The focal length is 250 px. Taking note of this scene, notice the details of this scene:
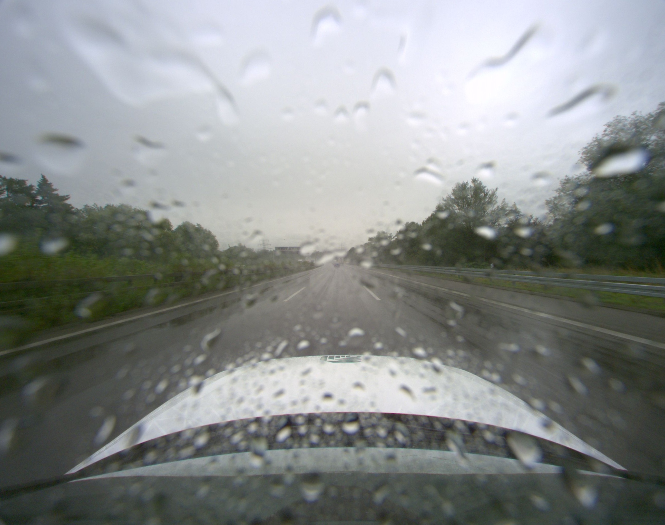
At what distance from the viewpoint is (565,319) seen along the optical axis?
621 cm

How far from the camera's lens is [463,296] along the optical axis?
10.1 meters

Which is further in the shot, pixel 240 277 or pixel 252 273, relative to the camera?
pixel 252 273

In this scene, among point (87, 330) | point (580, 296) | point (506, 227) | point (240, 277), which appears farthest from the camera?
point (506, 227)

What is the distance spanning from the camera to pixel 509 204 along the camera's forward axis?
34.1 metres

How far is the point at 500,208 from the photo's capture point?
3682cm

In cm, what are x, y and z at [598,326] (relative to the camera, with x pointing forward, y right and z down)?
(543, 571, 142)

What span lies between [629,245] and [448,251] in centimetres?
2171

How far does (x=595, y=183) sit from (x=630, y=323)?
2269 centimetres

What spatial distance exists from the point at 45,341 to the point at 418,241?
54.5 metres

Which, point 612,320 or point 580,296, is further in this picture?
point 580,296

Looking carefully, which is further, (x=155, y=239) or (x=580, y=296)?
(x=155, y=239)

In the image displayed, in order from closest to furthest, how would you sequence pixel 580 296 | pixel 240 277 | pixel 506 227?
pixel 580 296 < pixel 240 277 < pixel 506 227

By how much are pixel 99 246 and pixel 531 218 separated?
6998 centimetres

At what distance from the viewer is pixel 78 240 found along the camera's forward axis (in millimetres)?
42971

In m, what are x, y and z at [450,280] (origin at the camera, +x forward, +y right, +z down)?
(18.32, 8.34, 1.38)

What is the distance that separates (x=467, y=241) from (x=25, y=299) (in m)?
41.8

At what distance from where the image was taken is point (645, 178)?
17.0m

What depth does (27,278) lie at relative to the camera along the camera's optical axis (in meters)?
6.33

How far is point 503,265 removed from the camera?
31.7 metres

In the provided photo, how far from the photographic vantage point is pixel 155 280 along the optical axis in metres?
10.4

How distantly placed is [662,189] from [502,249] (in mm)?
16278

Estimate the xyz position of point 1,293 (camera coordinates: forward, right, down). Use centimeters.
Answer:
(590, -797, 76)
